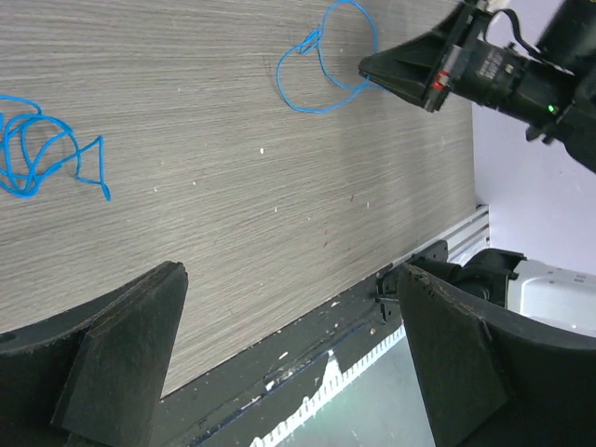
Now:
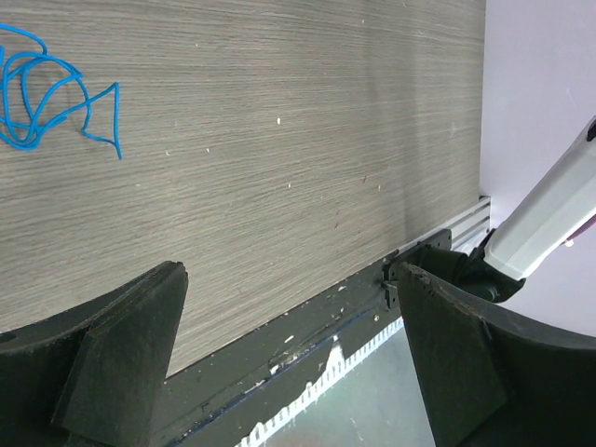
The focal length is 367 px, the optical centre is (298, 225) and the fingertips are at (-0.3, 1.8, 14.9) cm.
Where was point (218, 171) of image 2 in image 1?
[205, 202]
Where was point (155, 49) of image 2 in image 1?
[140, 97]
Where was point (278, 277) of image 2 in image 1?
[269, 296]
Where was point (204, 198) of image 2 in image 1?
[192, 228]
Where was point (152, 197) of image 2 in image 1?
[143, 230]
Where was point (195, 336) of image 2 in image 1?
[189, 357]
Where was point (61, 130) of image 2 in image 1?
[58, 177]
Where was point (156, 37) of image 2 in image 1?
[141, 87]
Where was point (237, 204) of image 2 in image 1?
[225, 231]
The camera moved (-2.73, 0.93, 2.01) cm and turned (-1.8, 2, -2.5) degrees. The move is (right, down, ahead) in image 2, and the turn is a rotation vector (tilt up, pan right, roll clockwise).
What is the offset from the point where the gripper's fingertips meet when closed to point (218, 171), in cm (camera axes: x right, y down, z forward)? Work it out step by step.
Match in image 1: (205, 202)
Lens distortion: small
Without the rotation = (205, 202) rotated by (1.8, -2, 2.5) degrees = (192, 186)
Parallax in x = 192 - 218 = -26 px
Pixels from centre = 192 - 298 = -106 px
Depth = (focal length * move right - pixels from centre * move ahead) / parallax = (367 * (-2.73) - (-106) * 2.01) / (-26) = (-1001.91 - (-213.06)) / (-26) = -788.85 / (-26) = 30.3 cm
Right of the camera = (x - centre x) * depth / focal length = (218 - 298) * 30.3 / 367 = -6.6 cm
Down from the camera = (y - centre y) * depth / focal length = (171 - 225) * 30.3 / 367 = -4.5 cm
Offset = (right, down, depth) - fingertips = (-6.6, -4.5, 30.3) - (-0.3, 1.8, 14.9) = (-6.3, -6.3, 15.4) cm
Between the fingers? no
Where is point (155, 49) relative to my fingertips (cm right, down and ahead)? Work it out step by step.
Match in image 1: (140, 97)
Lens distortion: small
Without the rotation = (140, 97) rotated by (1.8, -2, 2.5) degrees = (129, 75)
Parallax in x = 129 - 155 = -26 px
Pixels from centre = 129 - 298 = -169 px
Depth = (focal length * move right - pixels from centre * move ahead) / parallax = (367 * (-2.73) - (-169) * 2.01) / (-26) = (-1001.91 - (-339.69)) / (-26) = -662.22 / (-26) = 25.5 cm
Right of the camera ~ -10.1 cm
Down from the camera ~ -12.3 cm
Offset = (right, down, depth) - fingertips = (-10.1, -12.3, 25.5) - (-0.3, 1.8, 14.9) = (-9.8, -14.1, 10.6) cm
Between the fingers? no
